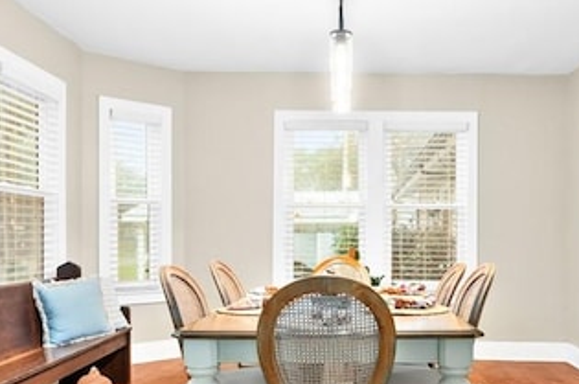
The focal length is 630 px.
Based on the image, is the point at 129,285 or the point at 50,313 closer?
the point at 50,313

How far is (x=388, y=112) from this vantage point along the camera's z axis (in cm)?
576

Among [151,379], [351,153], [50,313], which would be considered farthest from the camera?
[351,153]

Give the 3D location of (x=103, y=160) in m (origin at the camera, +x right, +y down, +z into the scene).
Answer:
(-1.56, -0.25, 5.53)

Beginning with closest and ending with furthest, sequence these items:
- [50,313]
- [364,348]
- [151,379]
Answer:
[364,348] < [50,313] < [151,379]

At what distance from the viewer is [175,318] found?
2831mm

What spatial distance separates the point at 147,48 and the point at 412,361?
389 cm

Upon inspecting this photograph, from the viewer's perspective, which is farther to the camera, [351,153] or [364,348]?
[351,153]

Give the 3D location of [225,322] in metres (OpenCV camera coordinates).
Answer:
(-0.24, 0.50, 2.41)

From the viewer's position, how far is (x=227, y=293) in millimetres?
3826

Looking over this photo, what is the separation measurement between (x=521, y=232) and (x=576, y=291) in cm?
71

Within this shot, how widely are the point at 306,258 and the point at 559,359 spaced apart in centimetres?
248

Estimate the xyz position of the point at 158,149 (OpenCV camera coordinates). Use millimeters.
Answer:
(-1147, -367, 5783)

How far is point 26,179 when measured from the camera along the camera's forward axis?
479 cm

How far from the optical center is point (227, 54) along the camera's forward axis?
5.36 meters

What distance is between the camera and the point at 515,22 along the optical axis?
14.4ft

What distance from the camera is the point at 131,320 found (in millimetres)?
5450

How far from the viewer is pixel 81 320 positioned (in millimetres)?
4305

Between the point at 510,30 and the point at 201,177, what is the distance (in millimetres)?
2931

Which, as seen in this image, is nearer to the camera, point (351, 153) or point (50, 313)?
point (50, 313)

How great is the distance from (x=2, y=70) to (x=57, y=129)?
778mm

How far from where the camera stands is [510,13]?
4206 millimetres

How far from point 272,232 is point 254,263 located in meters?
0.33
